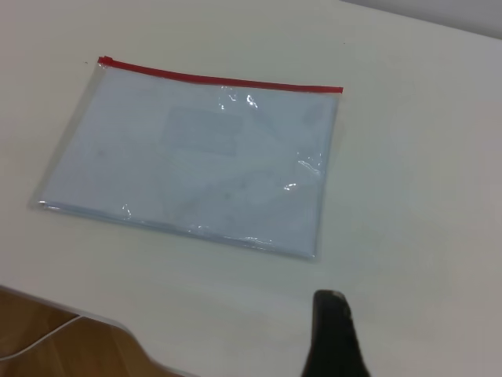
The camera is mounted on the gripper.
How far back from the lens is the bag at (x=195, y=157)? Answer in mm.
About 561 millimeters from the camera.
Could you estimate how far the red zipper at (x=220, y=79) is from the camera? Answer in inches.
24.7 inches or so.
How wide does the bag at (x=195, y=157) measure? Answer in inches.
I'd put it at 12.4 inches.
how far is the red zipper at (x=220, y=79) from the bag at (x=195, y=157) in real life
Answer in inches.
Approximately 5.1 inches.
